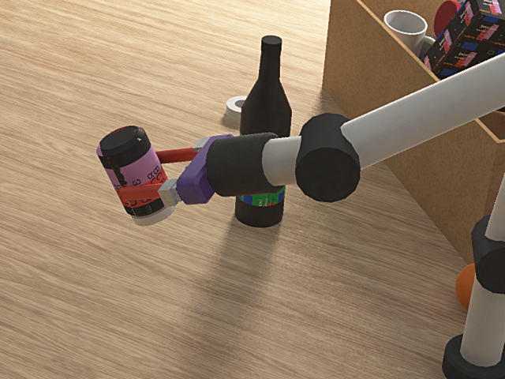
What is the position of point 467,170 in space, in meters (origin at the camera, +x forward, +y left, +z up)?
(1.739, -0.316, 0.028)

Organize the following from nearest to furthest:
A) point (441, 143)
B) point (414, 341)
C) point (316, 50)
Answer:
point (414, 341)
point (441, 143)
point (316, 50)

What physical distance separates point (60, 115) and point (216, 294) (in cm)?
56.8

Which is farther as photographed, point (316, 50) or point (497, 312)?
point (316, 50)

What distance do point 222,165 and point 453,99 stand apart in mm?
268

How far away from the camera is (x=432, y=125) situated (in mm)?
1285

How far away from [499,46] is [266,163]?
749 millimetres

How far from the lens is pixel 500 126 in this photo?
2.137 m

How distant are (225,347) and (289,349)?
86mm

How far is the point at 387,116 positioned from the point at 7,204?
773mm

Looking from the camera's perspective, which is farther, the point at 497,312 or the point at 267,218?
the point at 267,218

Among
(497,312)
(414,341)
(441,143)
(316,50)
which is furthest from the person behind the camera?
(316,50)

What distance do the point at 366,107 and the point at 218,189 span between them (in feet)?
2.462

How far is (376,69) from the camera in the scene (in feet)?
6.540

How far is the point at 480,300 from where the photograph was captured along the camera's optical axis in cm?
148.0

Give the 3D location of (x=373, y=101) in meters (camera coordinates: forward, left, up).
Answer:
(2.022, -0.207, 0.150)

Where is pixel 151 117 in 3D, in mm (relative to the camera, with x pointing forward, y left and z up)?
(2097, 179, 128)

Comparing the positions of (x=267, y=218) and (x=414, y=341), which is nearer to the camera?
(x=414, y=341)

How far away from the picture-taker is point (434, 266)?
1768 mm

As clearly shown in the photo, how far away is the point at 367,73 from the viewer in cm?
203.2

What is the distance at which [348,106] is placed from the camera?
2.129 meters

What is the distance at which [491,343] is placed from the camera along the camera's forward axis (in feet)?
4.945

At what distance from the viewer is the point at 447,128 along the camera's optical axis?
129.4cm
